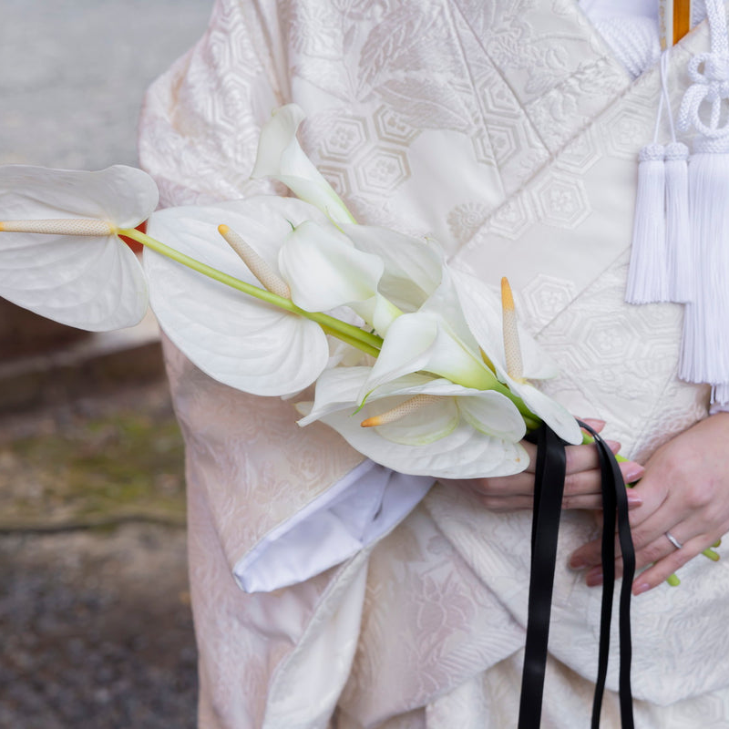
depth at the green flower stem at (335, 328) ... 42.4 inches
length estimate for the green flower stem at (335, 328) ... 17.4 inches
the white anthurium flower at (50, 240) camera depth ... 40.0 inches
